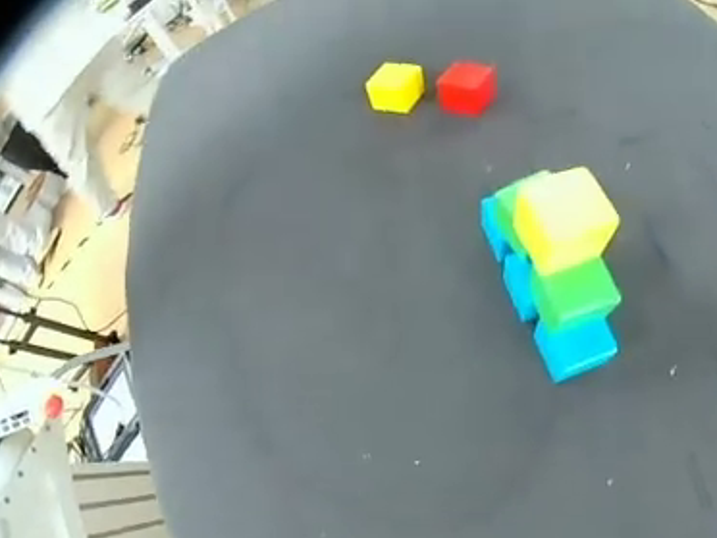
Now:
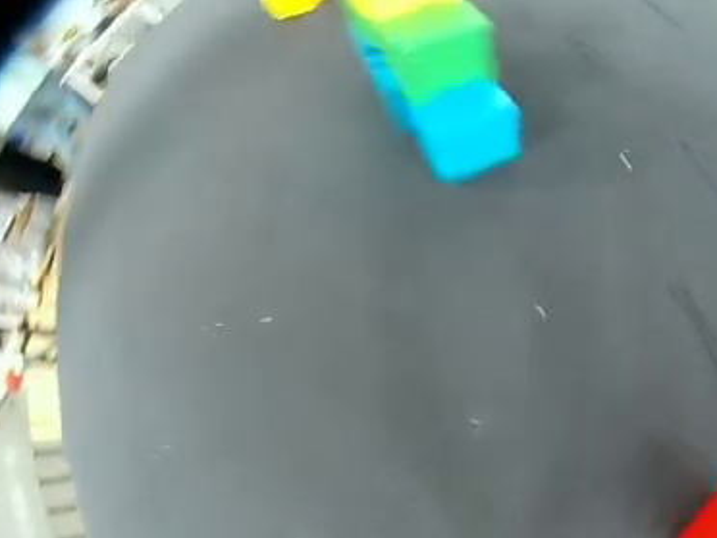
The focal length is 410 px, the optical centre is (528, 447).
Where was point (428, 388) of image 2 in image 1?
[541, 525]
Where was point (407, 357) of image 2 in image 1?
[528, 504]
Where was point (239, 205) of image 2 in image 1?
[370, 346]
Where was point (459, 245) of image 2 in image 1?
[563, 430]
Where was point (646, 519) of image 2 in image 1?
out of view
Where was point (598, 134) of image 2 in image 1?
[657, 338]
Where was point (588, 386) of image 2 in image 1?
[635, 526]
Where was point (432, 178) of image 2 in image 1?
[543, 369]
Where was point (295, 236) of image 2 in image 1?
[434, 396]
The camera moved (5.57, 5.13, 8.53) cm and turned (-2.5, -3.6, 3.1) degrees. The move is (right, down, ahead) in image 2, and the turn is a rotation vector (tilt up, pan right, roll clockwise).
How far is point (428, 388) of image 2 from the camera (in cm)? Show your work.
Match in image 1: (541, 525)
Lens distortion: small
Corrected for the turn = (541, 525) rotated by (2.5, 3.6, -3.1) degrees = (570, 505)
Shift in x = 570 - 428 = 142 px
Pixels from centre = 570 - 528 = 42 px
Depth = (focal length × move right - pixels from centre × move ahead) / shift = (410 × 5.57 - 42 × 8.53) / 142 = (2283.7 - 358.26) / 142 = 1925.44 / 142 = 13.6 cm
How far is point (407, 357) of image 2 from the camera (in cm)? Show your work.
Match in image 1: (528, 504)
Lens distortion: small
Corrected for the turn = (528, 504) rotated by (2.5, 3.6, -3.1) degrees = (556, 485)
Shift in x = 556 - 407 = 149 px
Pixels from centre = 556 - 528 = 28 px
Depth = (focal length × move right - pixels from centre × move ahead) / shift = (410 × 5.57 - 28 × 8.53) / 149 = (2283.7 - 238.84) / 149 = 2044.86 / 149 = 13.7 cm
